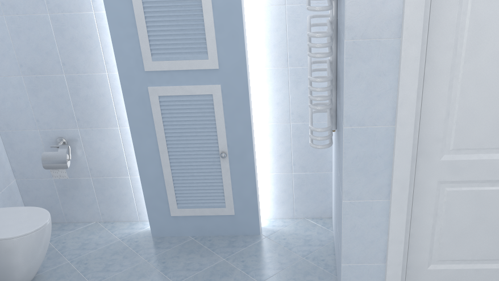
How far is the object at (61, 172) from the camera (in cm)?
312.2
